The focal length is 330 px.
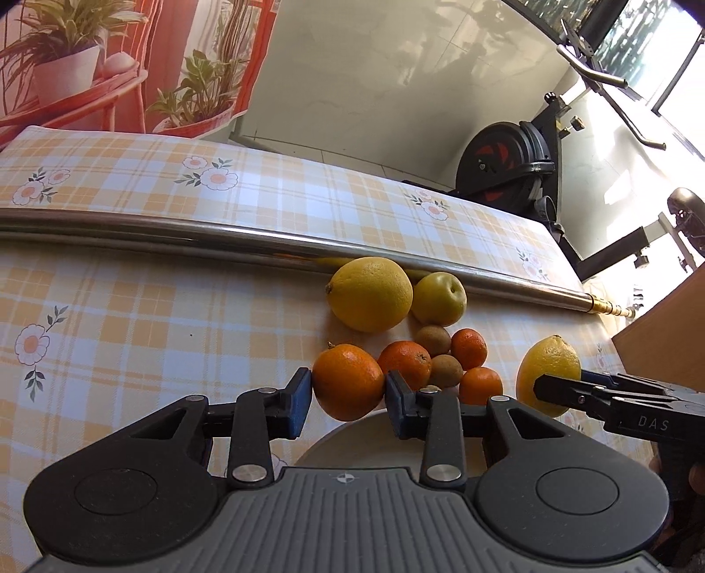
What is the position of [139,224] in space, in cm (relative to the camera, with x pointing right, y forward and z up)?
(-15.1, 20.1, 5.4)

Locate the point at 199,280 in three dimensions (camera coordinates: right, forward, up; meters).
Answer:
(-0.108, 0.226, 0.014)

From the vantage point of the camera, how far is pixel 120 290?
0.641 feet

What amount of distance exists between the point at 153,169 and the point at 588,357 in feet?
1.904

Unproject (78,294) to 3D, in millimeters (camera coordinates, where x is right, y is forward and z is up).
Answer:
(-191, 178, 3)

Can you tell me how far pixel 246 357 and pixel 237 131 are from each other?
3.830ft

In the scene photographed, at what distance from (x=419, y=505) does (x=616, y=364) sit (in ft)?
1.792

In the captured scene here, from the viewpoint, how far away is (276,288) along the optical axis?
0.816 feet

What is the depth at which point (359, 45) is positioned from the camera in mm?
968

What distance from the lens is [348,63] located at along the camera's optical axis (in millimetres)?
1023

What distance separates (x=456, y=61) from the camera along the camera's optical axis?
1.049 m

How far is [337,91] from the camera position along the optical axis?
44.04 inches

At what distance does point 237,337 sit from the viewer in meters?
0.214

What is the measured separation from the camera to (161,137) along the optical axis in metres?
0.315

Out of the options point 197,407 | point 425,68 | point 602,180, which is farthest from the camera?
point 425,68

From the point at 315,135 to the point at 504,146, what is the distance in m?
0.780

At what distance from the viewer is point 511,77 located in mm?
1109

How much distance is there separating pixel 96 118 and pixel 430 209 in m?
0.635

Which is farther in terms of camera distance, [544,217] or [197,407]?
[544,217]

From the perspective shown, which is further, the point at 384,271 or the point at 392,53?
the point at 392,53

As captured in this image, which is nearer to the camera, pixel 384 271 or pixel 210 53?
pixel 384 271

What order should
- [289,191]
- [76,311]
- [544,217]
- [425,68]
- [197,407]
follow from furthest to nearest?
[425,68]
[544,217]
[289,191]
[76,311]
[197,407]

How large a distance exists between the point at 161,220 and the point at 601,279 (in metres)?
1.028
